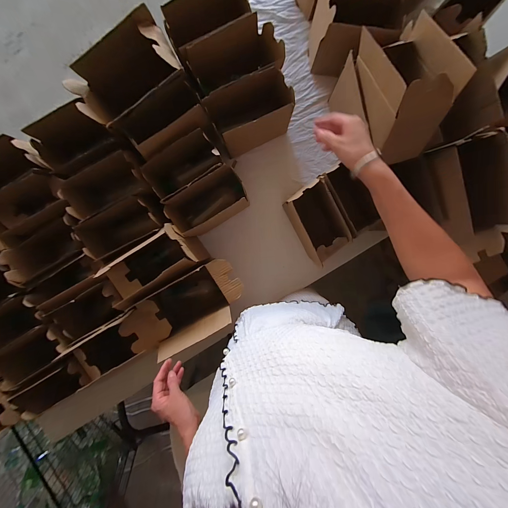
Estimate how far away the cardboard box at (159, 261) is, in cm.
66.3
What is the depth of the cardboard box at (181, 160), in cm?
64.4
